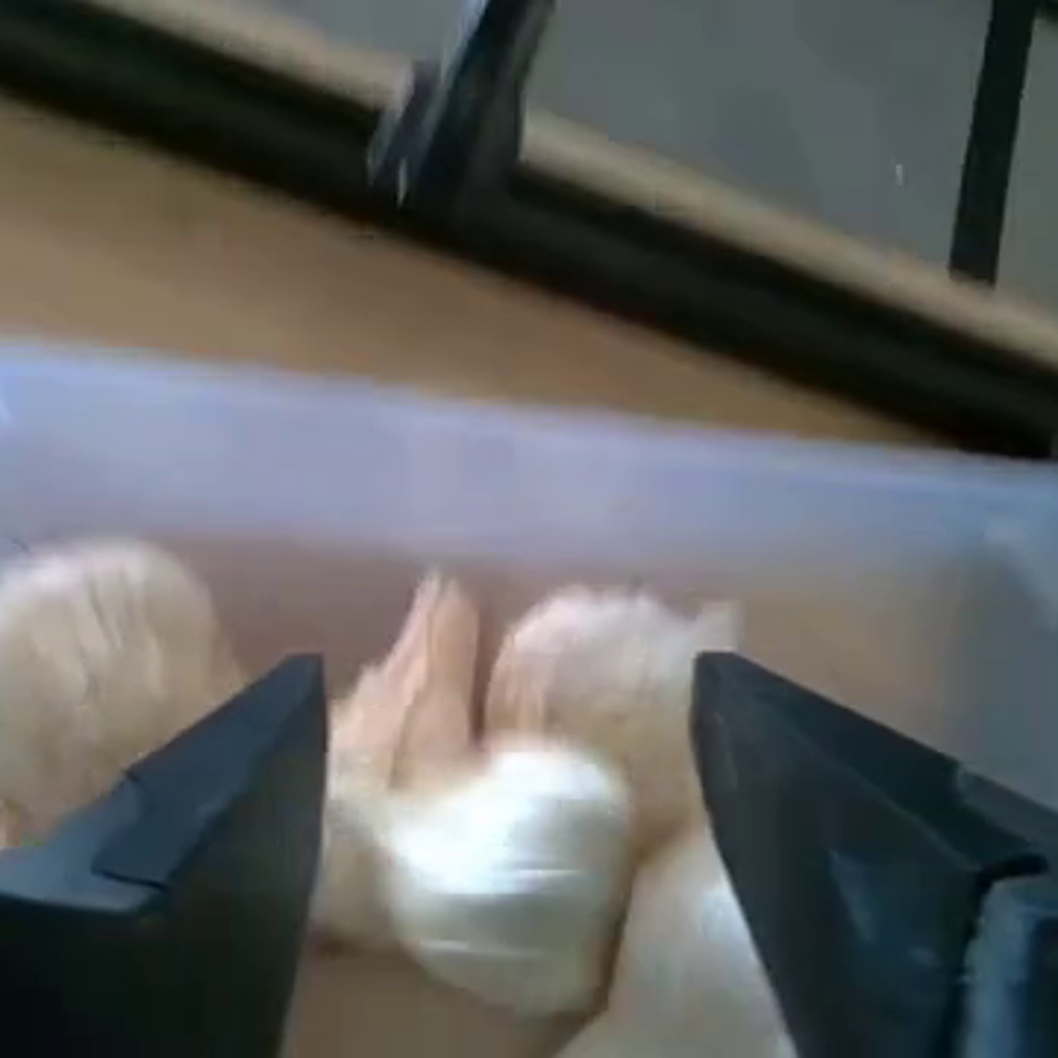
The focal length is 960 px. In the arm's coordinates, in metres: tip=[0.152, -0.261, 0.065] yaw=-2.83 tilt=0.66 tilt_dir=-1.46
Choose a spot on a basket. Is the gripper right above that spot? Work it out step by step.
Basket: pixel (480, 471)
Spot straight below the gripper: (459, 728)
Offset right in the image ≈ -0.001 m
Offset up in the image ≈ 0.037 m
Image right, in the arm's axes = (cos(yaw), sin(yaw)) = (cos(-2.83), sin(-2.83)) = (-0.952, -0.307)
Image up, in the arm's axes = (-sin(yaw), cos(yaw)) = (0.307, -0.952)
Move = offset right * image right + offset up * image up = -0.001 * (-0.952, -0.307) + 0.037 * (0.307, -0.952) = (0.012, -0.035) m
New position = tip + move = (0.152, -0.261) + (0.012, -0.035) = (0.164, -0.296) m
Length of the move = sqrt(0.012^2 + (-0.035)^2) = 0.037 m
Lined up (within 0.02 m)? 0.037 >= 0.02, so no
